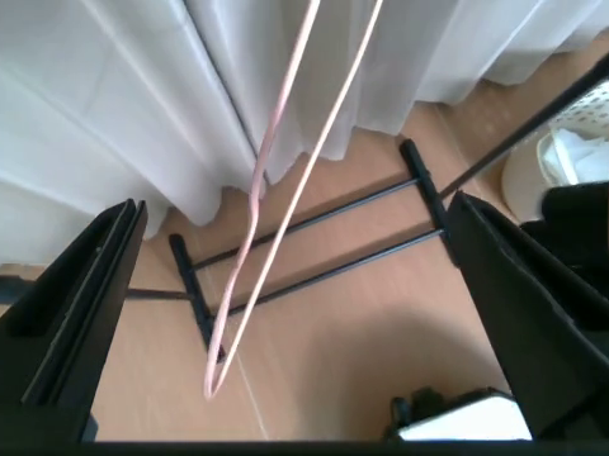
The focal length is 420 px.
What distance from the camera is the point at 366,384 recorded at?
3.852ft

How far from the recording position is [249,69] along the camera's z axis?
64.5 centimetres

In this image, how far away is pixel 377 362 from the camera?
1.184m

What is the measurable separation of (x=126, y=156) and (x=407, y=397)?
95.6 centimetres

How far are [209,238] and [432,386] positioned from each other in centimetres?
75.8

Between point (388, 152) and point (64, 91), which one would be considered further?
point (388, 152)

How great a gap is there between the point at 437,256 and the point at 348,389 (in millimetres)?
454

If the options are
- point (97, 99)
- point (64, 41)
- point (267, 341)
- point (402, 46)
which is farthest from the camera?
point (267, 341)

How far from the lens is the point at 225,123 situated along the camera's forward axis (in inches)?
30.08

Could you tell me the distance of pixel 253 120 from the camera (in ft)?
2.593

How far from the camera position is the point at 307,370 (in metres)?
1.183

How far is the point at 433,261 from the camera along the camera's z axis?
48.44 inches

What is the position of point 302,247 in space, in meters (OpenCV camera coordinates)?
(-0.009, 0.057, 1.244)

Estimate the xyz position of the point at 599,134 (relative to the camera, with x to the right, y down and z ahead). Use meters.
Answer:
(0.810, -0.258, 1.222)

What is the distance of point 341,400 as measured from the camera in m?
1.167

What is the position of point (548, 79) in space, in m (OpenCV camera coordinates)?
(0.728, -0.448, 1.312)

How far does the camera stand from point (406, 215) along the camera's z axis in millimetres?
1254

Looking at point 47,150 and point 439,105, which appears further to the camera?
point 439,105

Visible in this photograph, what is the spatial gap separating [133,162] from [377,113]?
26.63 inches

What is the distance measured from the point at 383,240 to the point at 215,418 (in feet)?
2.320

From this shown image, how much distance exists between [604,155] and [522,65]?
323 mm

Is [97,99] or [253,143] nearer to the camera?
[97,99]

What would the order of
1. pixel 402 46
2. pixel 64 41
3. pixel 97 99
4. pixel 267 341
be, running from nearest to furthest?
pixel 64 41 < pixel 97 99 < pixel 402 46 < pixel 267 341
